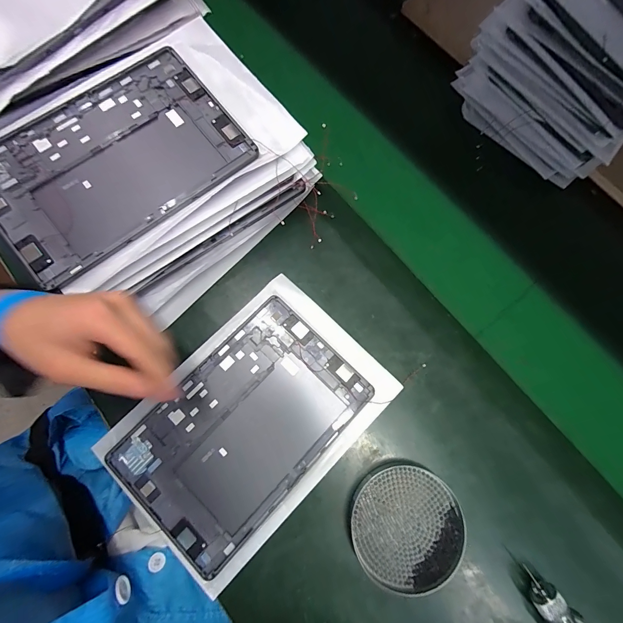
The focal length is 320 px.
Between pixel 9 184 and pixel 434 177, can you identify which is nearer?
pixel 9 184

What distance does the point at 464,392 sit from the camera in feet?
1.219

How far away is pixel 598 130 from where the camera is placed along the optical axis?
1.238ft

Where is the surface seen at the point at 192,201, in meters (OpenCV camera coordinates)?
(-0.125, -0.116, 0.341)

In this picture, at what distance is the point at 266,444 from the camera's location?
1.177 ft

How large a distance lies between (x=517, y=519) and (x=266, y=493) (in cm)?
26.8

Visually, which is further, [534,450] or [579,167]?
[579,167]

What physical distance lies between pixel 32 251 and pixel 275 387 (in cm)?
27.4

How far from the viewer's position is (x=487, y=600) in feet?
1.083

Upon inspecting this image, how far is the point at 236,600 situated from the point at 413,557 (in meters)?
0.182

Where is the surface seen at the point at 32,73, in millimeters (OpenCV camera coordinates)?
(-292, -249, 338)

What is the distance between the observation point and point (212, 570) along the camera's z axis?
0.323 meters

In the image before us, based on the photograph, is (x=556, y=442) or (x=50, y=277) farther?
(x=556, y=442)

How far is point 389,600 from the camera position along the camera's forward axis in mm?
318

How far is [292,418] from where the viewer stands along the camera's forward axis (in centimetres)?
36.5

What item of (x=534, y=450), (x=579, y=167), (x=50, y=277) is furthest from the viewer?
(x=579, y=167)

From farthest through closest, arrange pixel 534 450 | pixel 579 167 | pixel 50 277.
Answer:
pixel 579 167
pixel 534 450
pixel 50 277

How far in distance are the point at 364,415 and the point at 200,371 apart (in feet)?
0.635

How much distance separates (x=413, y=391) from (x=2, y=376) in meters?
0.390

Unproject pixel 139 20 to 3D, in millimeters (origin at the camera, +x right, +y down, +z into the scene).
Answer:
(-189, -321, 357)

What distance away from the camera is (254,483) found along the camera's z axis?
0.348 m

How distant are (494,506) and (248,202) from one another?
423 millimetres

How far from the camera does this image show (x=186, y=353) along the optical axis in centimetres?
38.0
